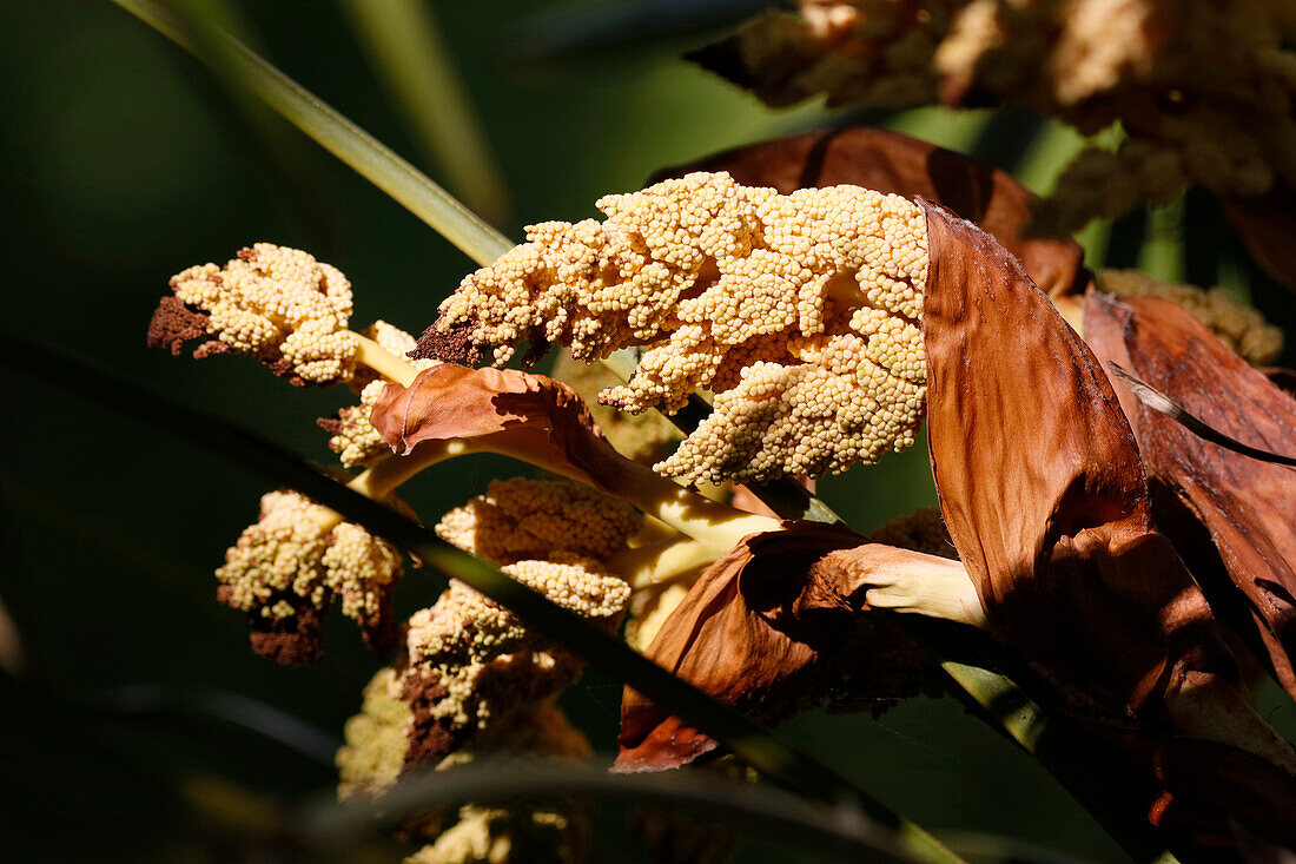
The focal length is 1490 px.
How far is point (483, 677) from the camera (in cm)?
51.2
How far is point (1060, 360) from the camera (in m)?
0.461
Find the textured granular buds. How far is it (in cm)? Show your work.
Pixel: (731, 317)
Opposite edges: (467, 278), (921, 348)
Span in the image = √((921 − 467)² + (348 − 278)²) = 459 px
Real span ≈ 14.3 cm
Depth = focal length × real span / span in the image = 1490 × 14.3 / 459 = 46.4 cm
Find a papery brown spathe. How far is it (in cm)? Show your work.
Pixel: (1047, 486)
Opposite edges: (927, 205), (1141, 707)
Span in the image = √((1141 − 927)² + (707 − 205)²) = 546 px
Real span ≈ 16.6 cm
Depth = focal length × real span / span in the image = 1490 × 16.6 / 546 = 45.3 cm
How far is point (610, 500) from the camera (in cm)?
52.4
